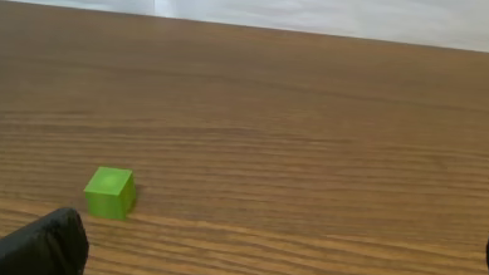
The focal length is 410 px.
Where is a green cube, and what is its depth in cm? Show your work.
Pixel: (111, 192)
Edge pixels: (109, 167), (109, 217)
Size in the image = 217 − 167 = 50 px
Physical size ≈ 3.7 cm
Distance from the camera = focal length × physical size / size in the image = 410 × 3.7 / 50 = 30.3 cm
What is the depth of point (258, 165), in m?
0.37
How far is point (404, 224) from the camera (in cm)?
32.5
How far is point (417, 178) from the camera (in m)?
0.37
